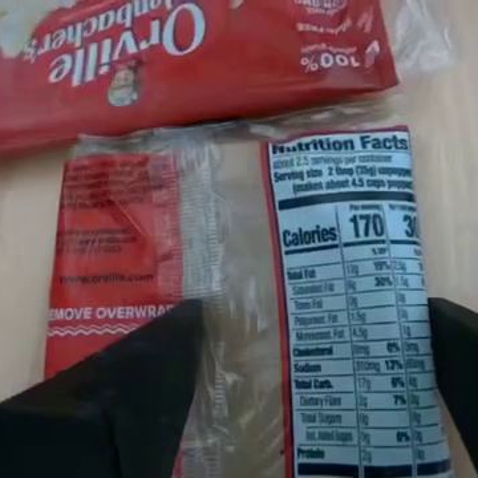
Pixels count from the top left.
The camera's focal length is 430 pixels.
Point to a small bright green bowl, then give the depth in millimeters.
I can't find the small bright green bowl in this picture.
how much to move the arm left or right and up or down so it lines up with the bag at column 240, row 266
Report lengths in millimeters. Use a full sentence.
For a straight-on approach to the bag at column 240, row 266, shift the end effector 18 mm to the left and 12 mm up.
